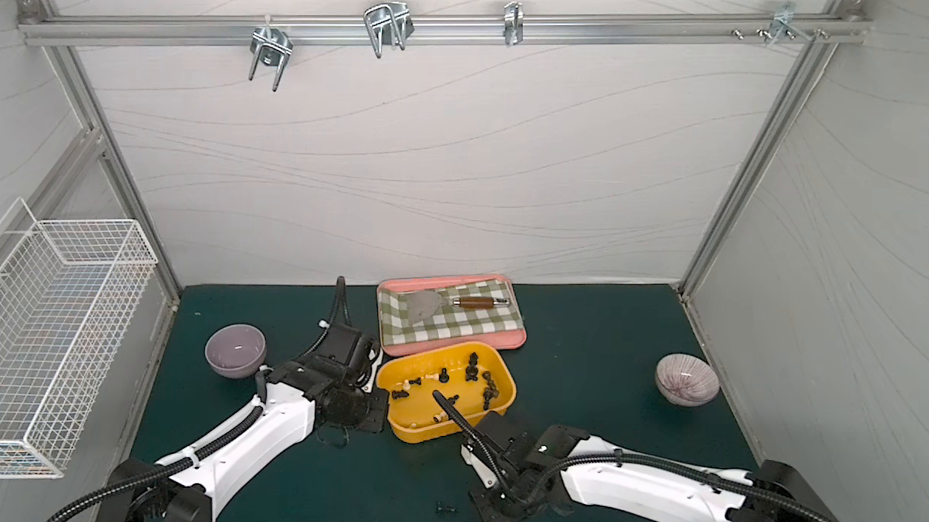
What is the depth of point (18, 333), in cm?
73.2
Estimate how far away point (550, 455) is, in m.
0.62
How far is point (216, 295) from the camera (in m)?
1.24
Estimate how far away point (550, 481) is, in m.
0.61
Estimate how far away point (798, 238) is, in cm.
93.4
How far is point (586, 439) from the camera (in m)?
0.62
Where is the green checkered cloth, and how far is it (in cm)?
(446, 322), 116.9 cm
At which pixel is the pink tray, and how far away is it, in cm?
(414, 315), 117.6 cm
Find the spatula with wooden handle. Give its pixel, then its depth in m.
(421, 304), 1.192 m
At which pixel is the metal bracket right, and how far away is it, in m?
(784, 23), 0.778 m
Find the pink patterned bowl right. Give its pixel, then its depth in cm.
(682, 379), 106.0 cm
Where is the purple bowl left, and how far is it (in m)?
(237, 350), 1.078 m
